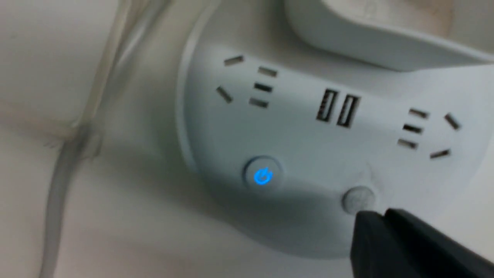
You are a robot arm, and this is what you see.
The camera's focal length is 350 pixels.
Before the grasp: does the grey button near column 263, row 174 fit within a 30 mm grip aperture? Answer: yes
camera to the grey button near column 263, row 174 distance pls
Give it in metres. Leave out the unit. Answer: 0.160
